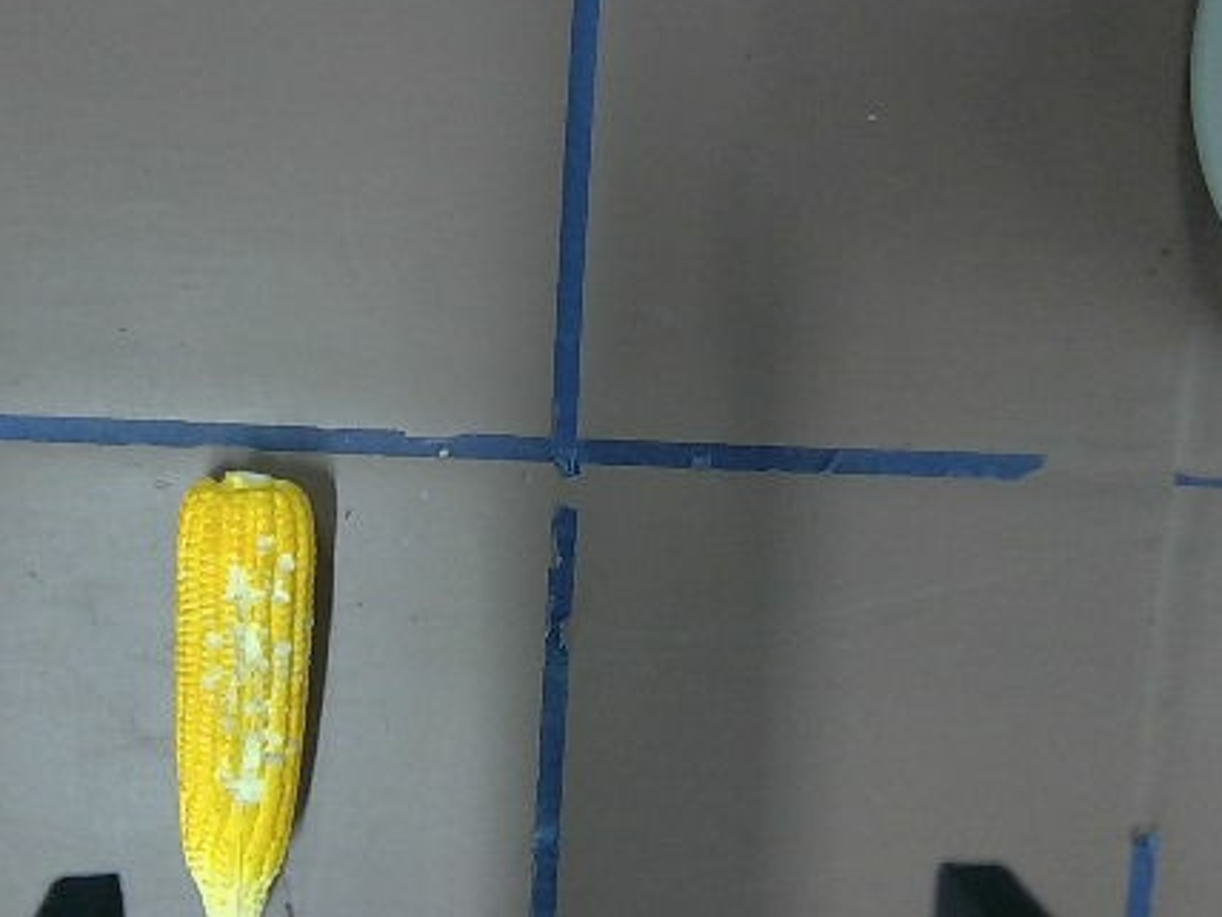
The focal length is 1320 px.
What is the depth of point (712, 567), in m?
0.52
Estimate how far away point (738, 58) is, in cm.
49.6
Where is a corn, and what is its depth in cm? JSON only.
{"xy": [246, 689], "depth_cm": 48.1}
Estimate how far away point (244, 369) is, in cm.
51.4
